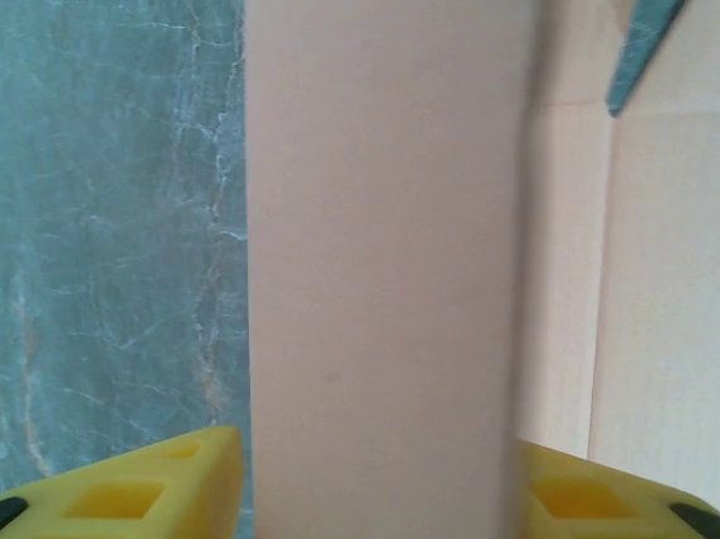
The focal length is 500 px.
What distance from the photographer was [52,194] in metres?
0.202

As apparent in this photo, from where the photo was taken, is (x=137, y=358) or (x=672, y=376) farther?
(x=137, y=358)

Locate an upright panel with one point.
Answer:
(382,277)

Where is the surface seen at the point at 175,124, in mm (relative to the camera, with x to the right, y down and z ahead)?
(-67, -53, 177)

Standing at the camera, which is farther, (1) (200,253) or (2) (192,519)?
(1) (200,253)

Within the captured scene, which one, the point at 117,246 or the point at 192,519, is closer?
the point at 192,519

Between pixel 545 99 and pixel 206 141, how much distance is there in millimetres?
111

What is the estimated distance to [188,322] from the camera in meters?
0.189

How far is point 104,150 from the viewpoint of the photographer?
18.9 centimetres

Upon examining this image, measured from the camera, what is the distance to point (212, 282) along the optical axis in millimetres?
183

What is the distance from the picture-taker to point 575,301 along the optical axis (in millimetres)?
143

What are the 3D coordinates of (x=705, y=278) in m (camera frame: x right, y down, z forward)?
(0.089, 0.002, 0.132)

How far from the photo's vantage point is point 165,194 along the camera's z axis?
0.184 meters

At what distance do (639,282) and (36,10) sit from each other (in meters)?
0.236

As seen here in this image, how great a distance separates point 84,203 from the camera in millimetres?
197

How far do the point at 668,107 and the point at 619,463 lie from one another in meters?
0.098

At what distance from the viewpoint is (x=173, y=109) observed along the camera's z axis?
177mm

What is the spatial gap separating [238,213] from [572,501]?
137 mm
